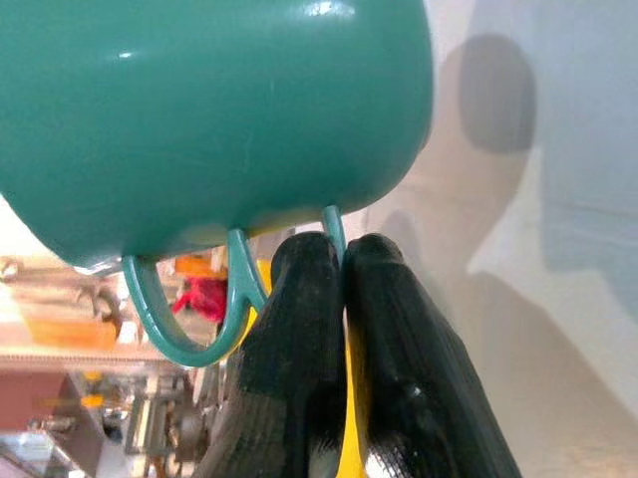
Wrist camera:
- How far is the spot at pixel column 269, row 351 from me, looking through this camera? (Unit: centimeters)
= 6.1
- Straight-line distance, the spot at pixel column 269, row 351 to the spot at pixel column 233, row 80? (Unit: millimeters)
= 56
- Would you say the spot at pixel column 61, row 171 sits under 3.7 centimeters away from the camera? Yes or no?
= No
